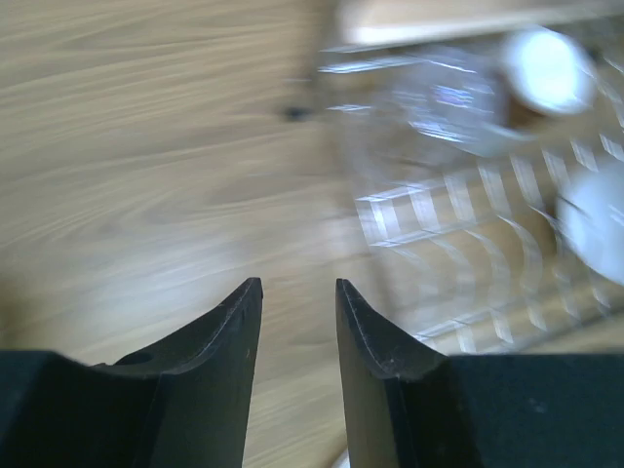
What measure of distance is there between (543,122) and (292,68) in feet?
0.75

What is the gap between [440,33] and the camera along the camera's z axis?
0.35 metres

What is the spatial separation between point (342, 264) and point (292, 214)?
0.07 meters

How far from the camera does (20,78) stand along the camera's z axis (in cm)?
32.4

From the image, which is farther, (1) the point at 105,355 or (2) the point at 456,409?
(1) the point at 105,355

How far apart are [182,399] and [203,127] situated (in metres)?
0.33

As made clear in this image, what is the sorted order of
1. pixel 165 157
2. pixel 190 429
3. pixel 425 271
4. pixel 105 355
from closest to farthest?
pixel 190 429 < pixel 105 355 < pixel 165 157 < pixel 425 271

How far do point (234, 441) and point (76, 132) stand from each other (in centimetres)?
32.9

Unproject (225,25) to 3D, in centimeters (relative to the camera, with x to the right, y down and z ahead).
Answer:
(-8.6, -20.7, 36.8)

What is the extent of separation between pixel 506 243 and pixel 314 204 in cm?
21.2

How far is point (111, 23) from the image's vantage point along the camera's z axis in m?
0.35

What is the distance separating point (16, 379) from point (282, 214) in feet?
1.07

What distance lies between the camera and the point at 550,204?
0.42 m

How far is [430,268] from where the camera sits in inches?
15.06

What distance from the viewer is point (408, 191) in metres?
0.39

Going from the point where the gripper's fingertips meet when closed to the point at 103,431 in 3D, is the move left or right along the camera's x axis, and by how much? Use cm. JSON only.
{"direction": "left", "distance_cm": 1.9}

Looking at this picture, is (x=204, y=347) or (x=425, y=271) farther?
(x=425, y=271)

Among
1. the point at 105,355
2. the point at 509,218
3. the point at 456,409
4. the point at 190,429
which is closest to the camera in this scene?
the point at 456,409

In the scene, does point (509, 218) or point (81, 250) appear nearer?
point (81, 250)

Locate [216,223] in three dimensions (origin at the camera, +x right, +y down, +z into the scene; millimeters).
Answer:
(-88, -13, 344)

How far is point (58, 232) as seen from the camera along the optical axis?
316 millimetres

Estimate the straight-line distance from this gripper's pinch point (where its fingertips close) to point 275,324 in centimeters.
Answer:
20.6

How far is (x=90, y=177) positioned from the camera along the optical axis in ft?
1.07

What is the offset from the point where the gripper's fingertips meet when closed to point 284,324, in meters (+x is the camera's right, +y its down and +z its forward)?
(-0.021, 0.059, 0.197)

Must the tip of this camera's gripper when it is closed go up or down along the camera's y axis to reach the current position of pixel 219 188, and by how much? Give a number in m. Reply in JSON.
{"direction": "up", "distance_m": 0.064}

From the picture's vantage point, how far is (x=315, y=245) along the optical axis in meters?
0.36

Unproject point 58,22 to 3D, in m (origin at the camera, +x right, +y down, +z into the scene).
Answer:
(-0.228, -0.192, 0.336)
